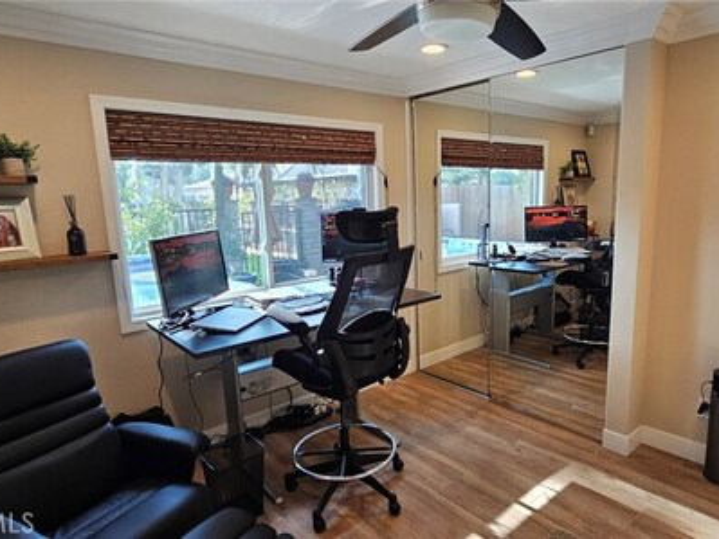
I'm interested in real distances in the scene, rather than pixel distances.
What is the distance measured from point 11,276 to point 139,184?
75 centimetres

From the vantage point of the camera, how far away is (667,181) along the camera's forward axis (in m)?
2.39

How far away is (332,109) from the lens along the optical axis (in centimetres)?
337

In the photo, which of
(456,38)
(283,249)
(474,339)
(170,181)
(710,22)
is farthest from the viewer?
(474,339)

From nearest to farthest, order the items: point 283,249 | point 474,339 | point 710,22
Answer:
point 710,22, point 283,249, point 474,339

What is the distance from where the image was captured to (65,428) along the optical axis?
186cm

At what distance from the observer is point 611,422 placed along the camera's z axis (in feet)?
8.65

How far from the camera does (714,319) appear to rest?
2306 mm

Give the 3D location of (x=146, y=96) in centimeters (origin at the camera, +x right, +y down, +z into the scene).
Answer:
(-111, -92, 266)

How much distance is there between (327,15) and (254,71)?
840 millimetres

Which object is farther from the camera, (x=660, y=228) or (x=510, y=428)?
(x=510, y=428)

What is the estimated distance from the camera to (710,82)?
7.16ft

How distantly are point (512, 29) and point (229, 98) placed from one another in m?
1.81

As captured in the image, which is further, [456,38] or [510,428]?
[510,428]

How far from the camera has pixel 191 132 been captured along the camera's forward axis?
2.80 metres

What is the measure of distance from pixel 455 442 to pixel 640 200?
1734 millimetres

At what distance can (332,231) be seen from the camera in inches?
126

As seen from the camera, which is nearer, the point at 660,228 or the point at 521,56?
the point at 521,56

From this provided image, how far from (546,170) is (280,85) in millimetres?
2690

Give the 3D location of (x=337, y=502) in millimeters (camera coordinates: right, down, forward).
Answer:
(-96, 1149, 2385)

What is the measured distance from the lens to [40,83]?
2.39m

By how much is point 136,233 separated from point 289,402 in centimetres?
148

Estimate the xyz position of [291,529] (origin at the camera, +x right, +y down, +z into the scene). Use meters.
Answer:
(-0.30, 1.19, 2.23)
